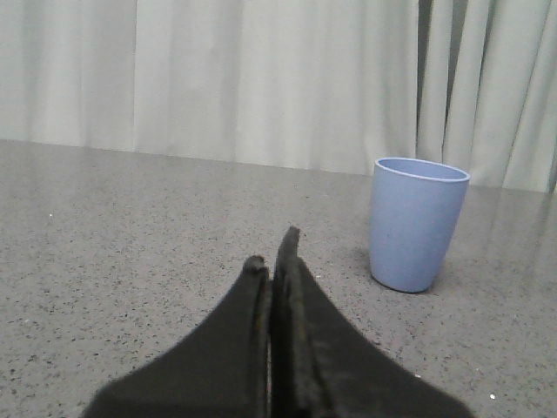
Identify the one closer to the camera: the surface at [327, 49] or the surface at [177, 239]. surface at [177, 239]
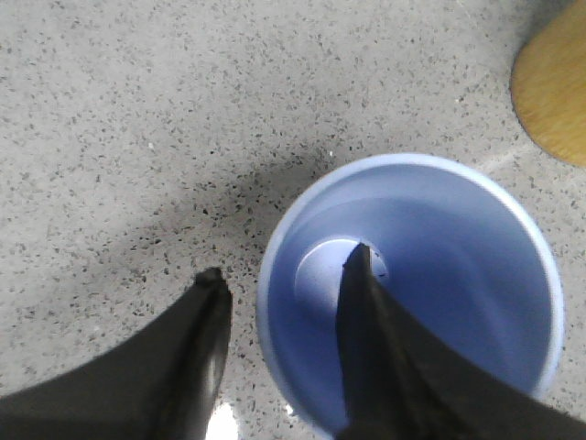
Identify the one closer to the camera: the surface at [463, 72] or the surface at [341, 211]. surface at [341, 211]
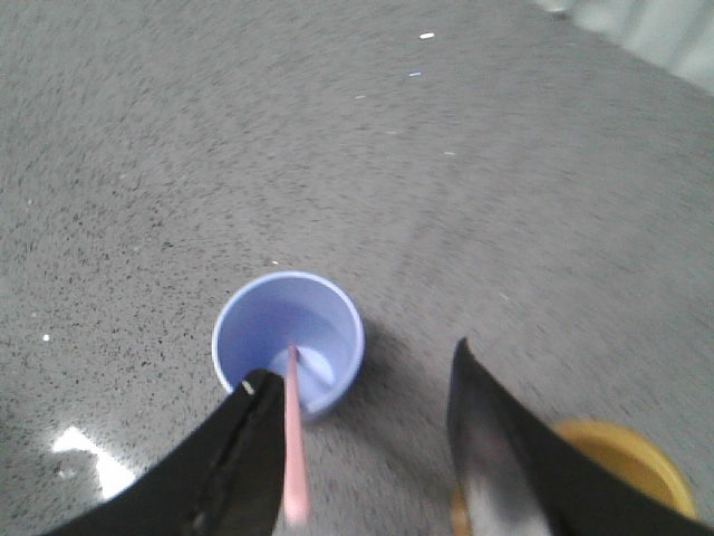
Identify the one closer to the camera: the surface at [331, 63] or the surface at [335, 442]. surface at [335, 442]
